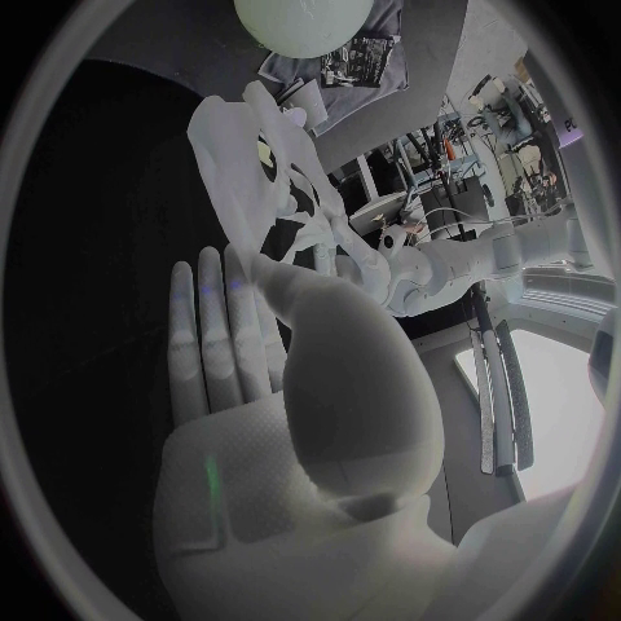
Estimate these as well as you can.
Please tell me the depth of the spot at [406, 145] as seen from the camera. Measure in mm. Reply in plain English.
1106 mm.
Which object, the spot at [396, 185] or the spot at [432, 163], has more distance to the camera? Reply in plain English.
Farther: the spot at [396, 185]
Estimate the distance that separates the spot at [406, 145] and the spot at [396, 185]. Measure in mm. Reply in plain English.
It's about 360 mm.
